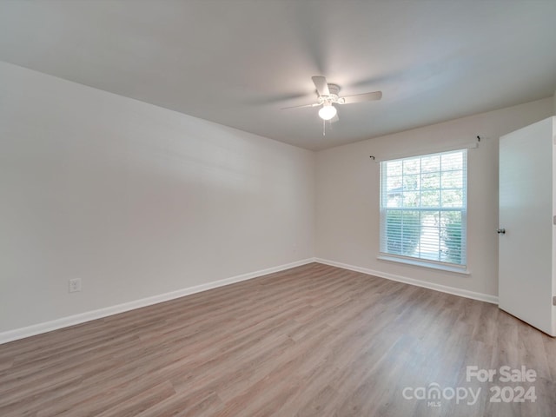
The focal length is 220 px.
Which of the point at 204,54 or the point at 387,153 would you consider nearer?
the point at 204,54

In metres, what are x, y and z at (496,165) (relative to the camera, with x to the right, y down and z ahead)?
(2.89, -0.57, 2.97)

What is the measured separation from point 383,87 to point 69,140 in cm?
338

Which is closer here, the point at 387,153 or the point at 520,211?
the point at 520,211

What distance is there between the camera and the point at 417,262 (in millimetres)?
3678

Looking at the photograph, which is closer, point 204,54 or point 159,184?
point 204,54

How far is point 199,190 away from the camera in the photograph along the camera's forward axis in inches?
131

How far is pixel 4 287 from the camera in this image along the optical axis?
6.77 ft

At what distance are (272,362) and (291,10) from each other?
8.43 feet

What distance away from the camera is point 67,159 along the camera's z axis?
235 cm

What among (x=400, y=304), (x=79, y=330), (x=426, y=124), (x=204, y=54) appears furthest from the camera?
(x=426, y=124)

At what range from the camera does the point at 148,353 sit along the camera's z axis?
6.32 ft

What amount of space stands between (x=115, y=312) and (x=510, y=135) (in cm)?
509

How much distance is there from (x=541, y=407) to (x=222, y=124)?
4.23 metres

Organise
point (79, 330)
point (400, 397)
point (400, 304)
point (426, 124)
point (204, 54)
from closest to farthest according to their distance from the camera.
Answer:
point (400, 397), point (204, 54), point (79, 330), point (400, 304), point (426, 124)

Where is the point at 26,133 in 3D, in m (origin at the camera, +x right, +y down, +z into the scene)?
(-2.42, -0.72, 2.16)

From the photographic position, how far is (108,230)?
2582 mm

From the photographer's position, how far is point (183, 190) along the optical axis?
3.17 m

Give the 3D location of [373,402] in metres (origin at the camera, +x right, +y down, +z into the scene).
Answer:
(0.62, 1.26, 1.45)

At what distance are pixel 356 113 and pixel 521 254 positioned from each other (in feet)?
8.24

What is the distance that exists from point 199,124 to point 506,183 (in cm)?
407

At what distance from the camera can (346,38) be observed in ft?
5.60

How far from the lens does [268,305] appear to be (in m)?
2.88
